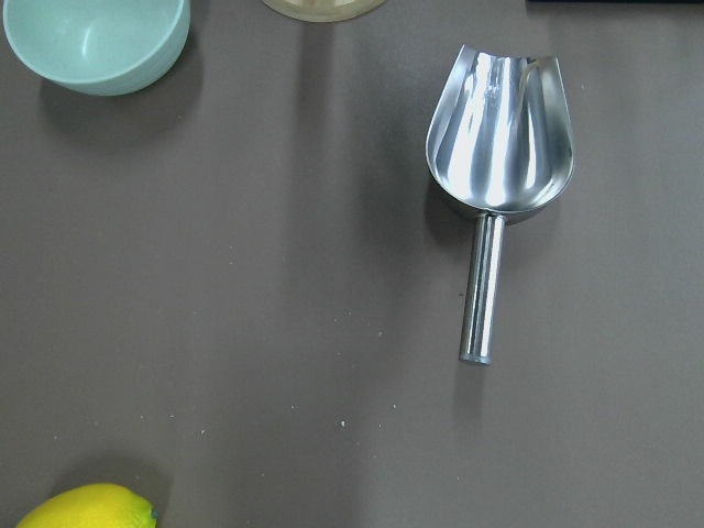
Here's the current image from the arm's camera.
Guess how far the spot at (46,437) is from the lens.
roughly 0.360m
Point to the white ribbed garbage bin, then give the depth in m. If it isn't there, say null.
null
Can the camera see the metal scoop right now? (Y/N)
Y
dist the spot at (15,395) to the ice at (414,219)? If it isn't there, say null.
null
